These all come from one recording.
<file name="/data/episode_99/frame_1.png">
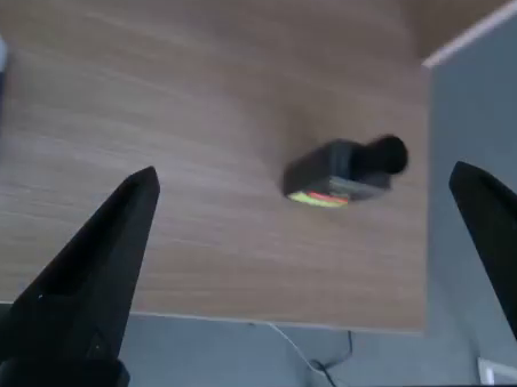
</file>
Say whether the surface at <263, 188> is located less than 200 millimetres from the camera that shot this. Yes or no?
No.
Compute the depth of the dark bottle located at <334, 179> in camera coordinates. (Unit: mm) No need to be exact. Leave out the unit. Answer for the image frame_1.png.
292
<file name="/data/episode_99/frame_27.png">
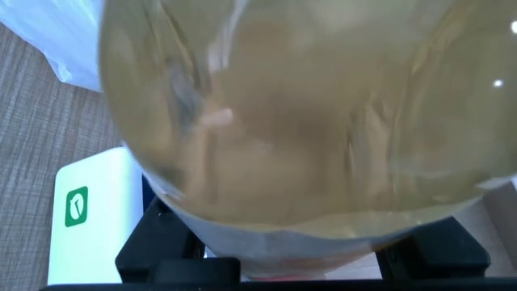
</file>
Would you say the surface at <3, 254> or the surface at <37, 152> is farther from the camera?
surface at <37, 152>
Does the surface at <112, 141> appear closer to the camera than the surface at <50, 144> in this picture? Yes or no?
No.
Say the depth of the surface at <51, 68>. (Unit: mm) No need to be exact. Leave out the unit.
153
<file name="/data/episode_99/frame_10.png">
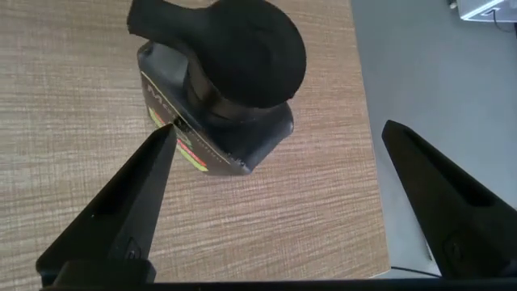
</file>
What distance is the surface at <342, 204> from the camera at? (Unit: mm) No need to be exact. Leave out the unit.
227
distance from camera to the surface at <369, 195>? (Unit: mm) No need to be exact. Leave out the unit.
240
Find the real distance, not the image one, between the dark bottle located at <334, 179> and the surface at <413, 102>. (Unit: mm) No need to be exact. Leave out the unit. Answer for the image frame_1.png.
219
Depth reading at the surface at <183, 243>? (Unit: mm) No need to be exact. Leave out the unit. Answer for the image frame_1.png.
330
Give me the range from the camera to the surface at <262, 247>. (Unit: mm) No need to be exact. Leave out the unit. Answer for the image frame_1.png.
351
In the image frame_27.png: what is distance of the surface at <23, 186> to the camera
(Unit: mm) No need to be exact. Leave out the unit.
127
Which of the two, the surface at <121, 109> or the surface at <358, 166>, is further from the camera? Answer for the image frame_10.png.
surface at <358, 166>
